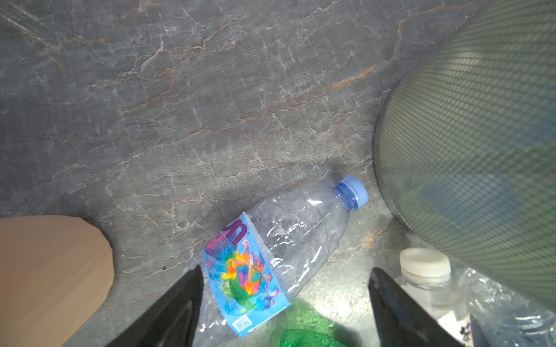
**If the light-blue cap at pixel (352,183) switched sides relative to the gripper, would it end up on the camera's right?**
no

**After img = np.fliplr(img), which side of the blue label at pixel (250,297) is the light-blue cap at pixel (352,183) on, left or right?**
left

